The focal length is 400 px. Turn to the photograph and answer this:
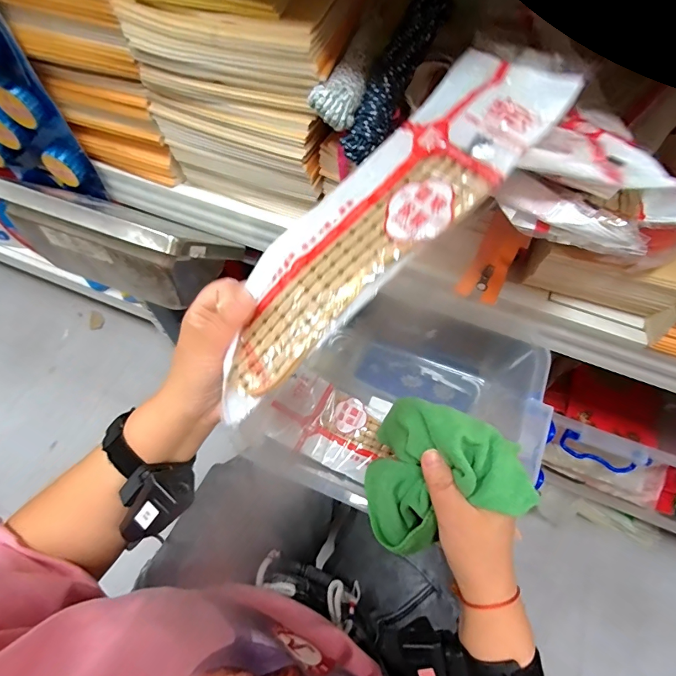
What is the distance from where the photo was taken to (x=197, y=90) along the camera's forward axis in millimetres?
392

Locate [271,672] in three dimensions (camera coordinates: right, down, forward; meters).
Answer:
(-0.040, 0.202, 0.241)

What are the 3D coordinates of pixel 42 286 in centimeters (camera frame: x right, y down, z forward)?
(-90.4, -15.6, 121.9)

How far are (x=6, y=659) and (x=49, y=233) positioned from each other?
0.391 metres

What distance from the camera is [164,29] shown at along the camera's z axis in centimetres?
34.9

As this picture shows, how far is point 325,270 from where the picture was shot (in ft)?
0.947

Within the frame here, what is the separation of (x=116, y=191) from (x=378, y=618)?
0.641m

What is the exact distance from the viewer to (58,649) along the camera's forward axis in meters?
0.202

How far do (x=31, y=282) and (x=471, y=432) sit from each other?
4.688 feet

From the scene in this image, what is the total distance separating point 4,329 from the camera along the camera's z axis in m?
1.182

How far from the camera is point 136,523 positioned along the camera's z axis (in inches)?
11.90

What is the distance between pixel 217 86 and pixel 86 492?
14.88 inches

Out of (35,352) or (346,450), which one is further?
(35,352)

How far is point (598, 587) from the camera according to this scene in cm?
82.5

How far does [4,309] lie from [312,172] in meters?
1.265

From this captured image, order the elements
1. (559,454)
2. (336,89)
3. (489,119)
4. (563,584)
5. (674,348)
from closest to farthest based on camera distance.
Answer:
(489,119)
(336,89)
(674,348)
(559,454)
(563,584)

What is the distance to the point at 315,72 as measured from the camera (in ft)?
1.095

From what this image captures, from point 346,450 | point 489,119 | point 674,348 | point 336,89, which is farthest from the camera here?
point 346,450

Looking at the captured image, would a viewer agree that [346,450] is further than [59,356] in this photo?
No

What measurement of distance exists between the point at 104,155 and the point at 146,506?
45.3 centimetres

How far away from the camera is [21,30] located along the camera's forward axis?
401 mm

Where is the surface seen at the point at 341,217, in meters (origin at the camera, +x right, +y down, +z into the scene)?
(0.002, -0.089, 0.296)

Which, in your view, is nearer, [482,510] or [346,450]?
[482,510]
